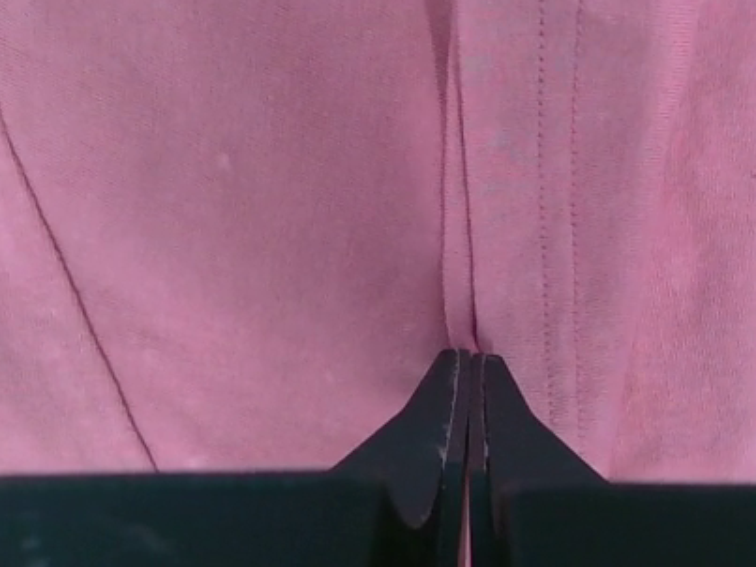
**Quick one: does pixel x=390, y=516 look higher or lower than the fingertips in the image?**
lower

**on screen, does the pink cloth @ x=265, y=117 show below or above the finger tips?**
above

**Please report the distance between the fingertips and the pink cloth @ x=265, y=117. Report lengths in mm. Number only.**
66

